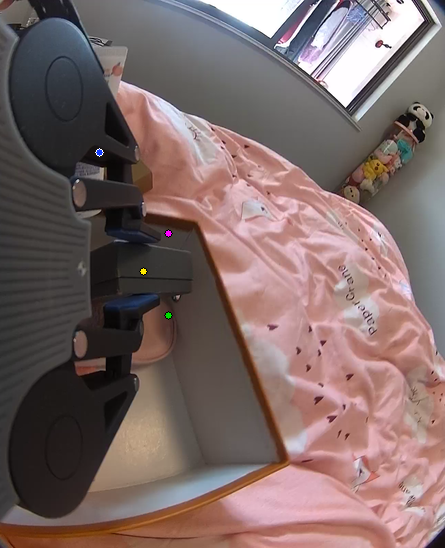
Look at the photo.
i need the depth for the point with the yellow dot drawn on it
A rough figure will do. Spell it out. thirteen centimetres
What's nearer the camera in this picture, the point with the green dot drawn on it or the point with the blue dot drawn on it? the point with the blue dot drawn on it
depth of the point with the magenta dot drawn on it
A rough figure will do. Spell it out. twenty-three centimetres
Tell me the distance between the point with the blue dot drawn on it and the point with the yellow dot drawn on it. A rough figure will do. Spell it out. eight centimetres
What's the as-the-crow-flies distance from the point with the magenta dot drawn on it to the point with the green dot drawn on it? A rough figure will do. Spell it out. eight centimetres
